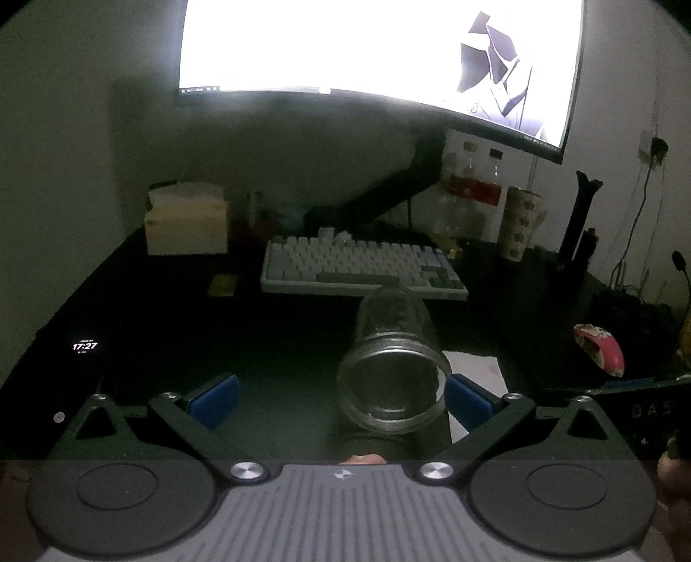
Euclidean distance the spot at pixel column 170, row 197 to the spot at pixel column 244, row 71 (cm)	26.0
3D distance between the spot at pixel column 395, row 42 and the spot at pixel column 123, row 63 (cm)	55.7
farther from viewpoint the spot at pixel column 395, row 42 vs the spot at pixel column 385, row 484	spot at pixel column 395, row 42
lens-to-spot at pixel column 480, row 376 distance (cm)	33.2
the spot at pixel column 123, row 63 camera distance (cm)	41.5
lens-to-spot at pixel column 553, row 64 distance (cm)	32.8
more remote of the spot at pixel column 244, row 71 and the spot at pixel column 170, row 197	spot at pixel column 170, row 197
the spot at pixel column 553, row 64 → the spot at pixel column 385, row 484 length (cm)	58.7
